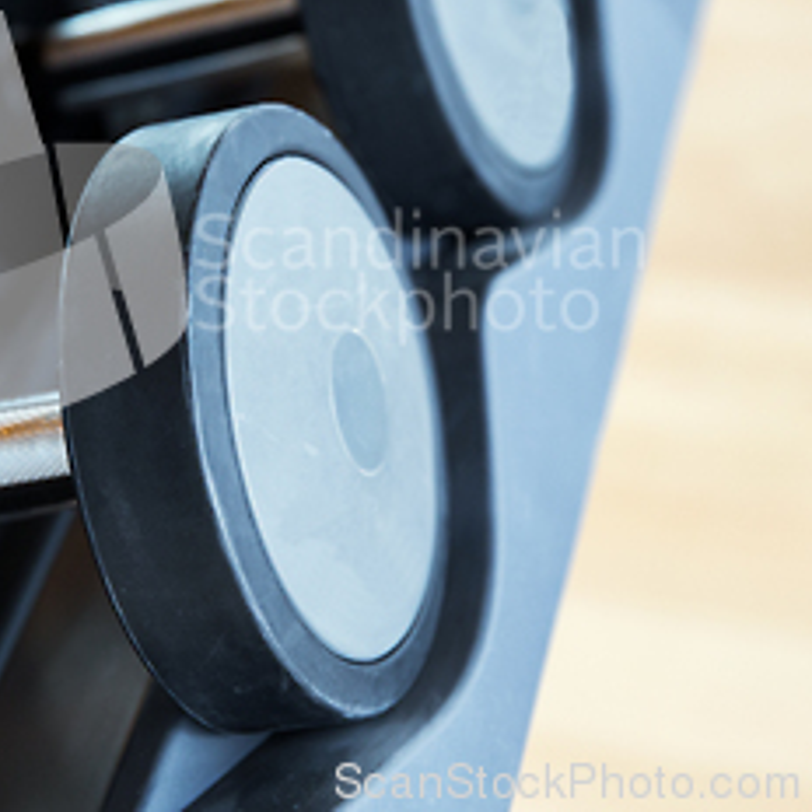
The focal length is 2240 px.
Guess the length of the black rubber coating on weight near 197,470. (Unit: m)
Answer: I'd guess 0.14 meters.
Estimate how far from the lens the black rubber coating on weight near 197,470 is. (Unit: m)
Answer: Around 0.51 meters.
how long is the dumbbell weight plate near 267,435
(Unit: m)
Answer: Probably 0.15 meters.
